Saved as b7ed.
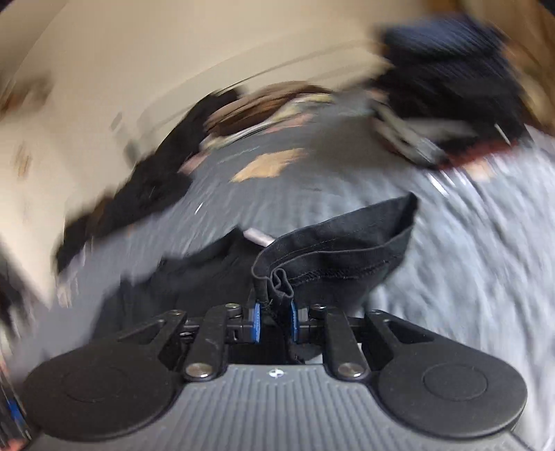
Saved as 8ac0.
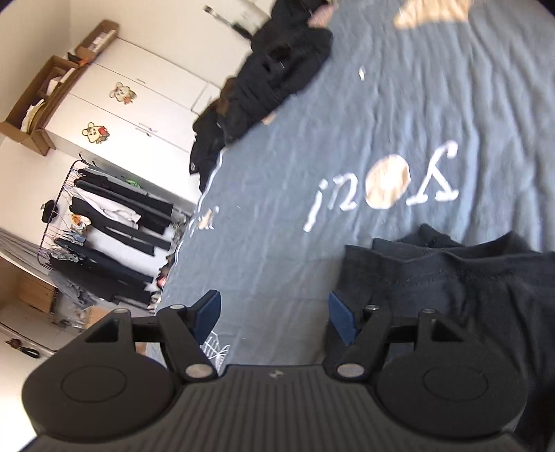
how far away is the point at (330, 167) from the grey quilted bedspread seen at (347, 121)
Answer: Somewhere around 0.09 m.
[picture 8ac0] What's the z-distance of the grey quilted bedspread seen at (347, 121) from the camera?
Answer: 0.37 m or so.
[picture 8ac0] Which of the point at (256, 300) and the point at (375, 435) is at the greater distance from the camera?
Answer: The point at (256, 300) is more distant.
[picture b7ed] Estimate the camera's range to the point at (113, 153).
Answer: About 1.97 m.
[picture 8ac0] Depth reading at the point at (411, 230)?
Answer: I'd say 0.23 m.
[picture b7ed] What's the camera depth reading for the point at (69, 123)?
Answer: About 1.80 m.
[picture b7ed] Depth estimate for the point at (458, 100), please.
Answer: Estimated at 0.31 m.
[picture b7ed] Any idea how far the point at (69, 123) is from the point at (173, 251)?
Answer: Somewhere around 2.49 m.
